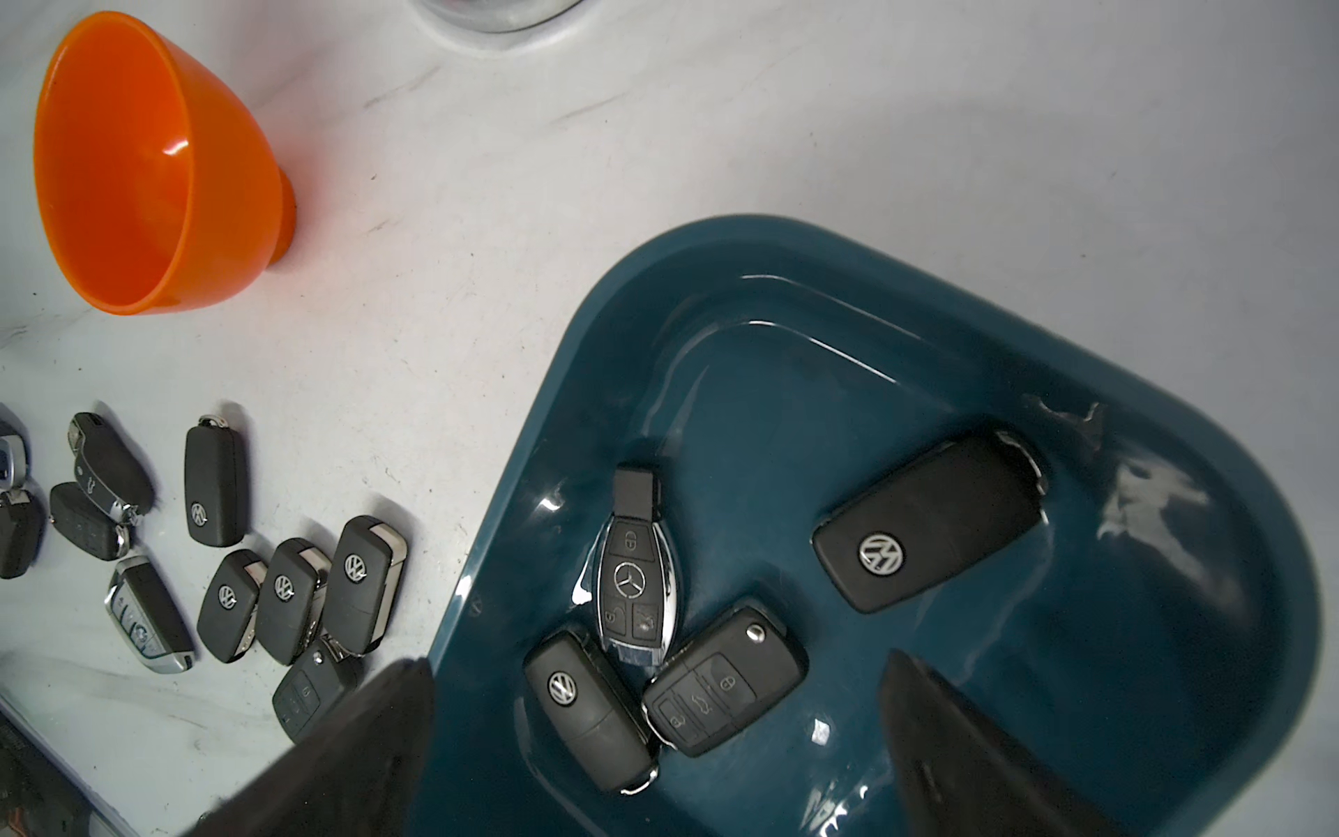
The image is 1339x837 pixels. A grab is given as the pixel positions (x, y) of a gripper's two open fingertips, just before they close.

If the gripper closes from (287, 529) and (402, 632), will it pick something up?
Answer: Yes

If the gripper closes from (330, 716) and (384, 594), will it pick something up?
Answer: No

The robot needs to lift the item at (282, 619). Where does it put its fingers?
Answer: [[291, 530], [391, 648]]

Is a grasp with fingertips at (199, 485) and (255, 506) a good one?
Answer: Yes

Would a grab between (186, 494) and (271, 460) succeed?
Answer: Yes

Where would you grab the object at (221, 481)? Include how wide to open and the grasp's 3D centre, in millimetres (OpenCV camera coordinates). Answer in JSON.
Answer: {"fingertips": [[219, 550], [225, 400]], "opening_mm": 86, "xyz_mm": [-251, 32, 274]}

